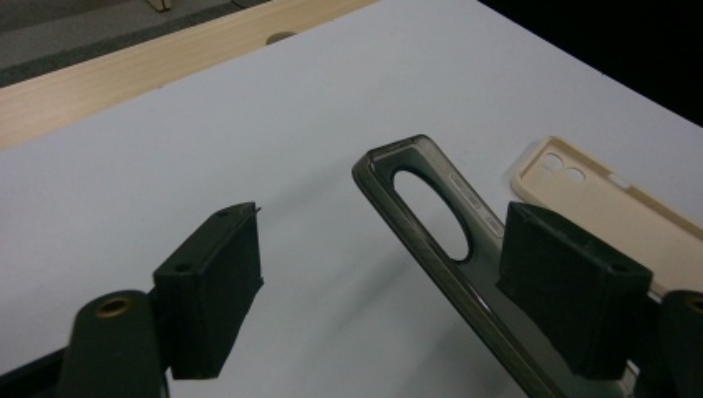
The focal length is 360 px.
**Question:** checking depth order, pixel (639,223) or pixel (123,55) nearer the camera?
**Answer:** Pixel (639,223).

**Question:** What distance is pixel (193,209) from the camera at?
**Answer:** Around 248 millimeters.

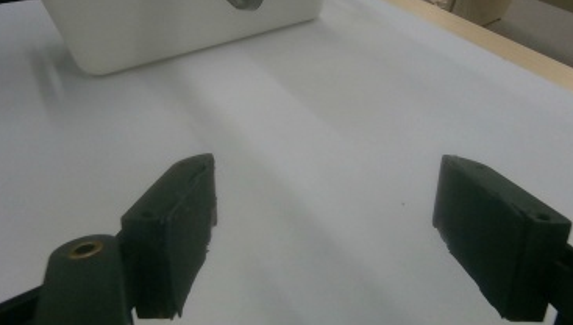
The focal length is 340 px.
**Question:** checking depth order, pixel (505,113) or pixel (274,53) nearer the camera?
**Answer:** Pixel (505,113).

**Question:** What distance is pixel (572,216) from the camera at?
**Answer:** Around 219 millimeters.

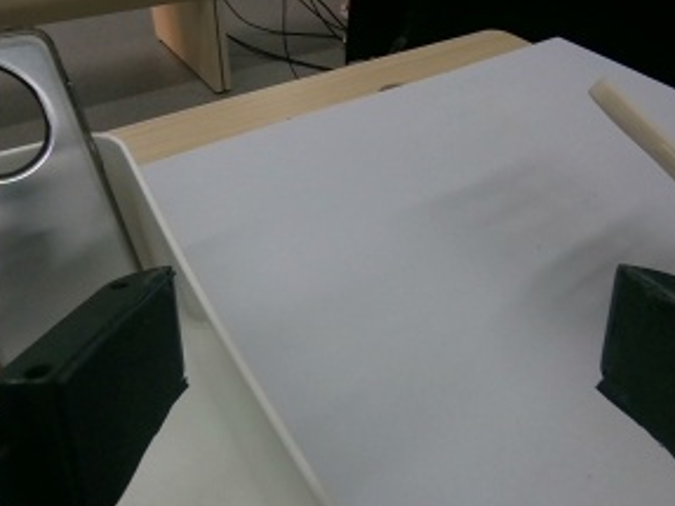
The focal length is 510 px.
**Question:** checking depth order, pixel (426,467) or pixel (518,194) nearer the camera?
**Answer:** Pixel (426,467).

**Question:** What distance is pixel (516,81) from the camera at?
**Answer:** Around 544 millimeters.

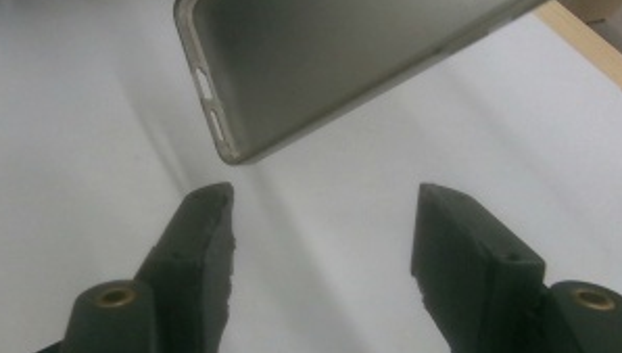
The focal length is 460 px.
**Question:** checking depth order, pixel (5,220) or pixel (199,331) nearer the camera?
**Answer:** Pixel (199,331).

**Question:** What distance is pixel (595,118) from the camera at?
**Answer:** Around 328 millimeters.

